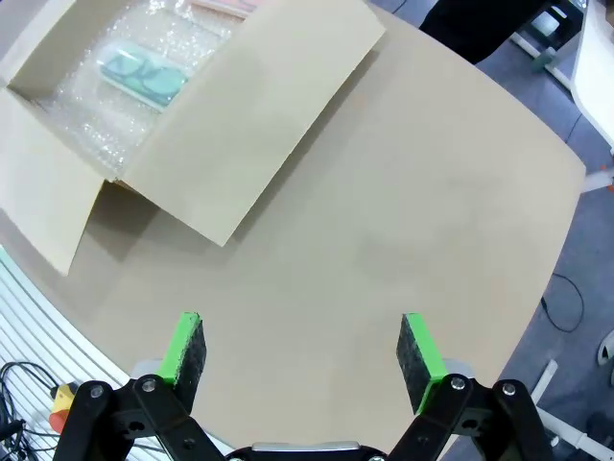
Q: From where the camera stands, is pixel (327, 330) or pixel (470, 400) closer? Tell me briefly.
A: Pixel (470, 400) is the nearer one.
Q: Where along the depth axis is pixel (168, 332), counting from the camera? Give it in inches. Tell me briefly.
A: Approximately 14.8 inches.
Q: Where along the depth axis is pixel (376, 328), counting from the camera? Give it in inches. Tell me briefly.
A: Roughly 15.1 inches from the viewpoint.
Q: What depth would a depth sensor at the camera report for pixel (318, 52)? Give it in inches. Tell me briefly.
A: It's about 13.7 inches away.
Q: Estimate the camera's range to pixel (134, 339). Give it in inches. Tell me briefly.
A: Roughly 14.7 inches.
Q: What is the true 3D distance from pixel (376, 328) to pixel (168, 332)? Give it in inches. Tell me briefly.
A: Roughly 9.6 inches in a straight line.
Q: Pixel (133, 151) — depth? Give it in inches. Tell me briefly.
A: That's 15.3 inches.
Q: Distance from pixel (134, 339) to pixel (318, 52)? Give it in inches. Tell me briefly.
A: Best guess: 15.7 inches.
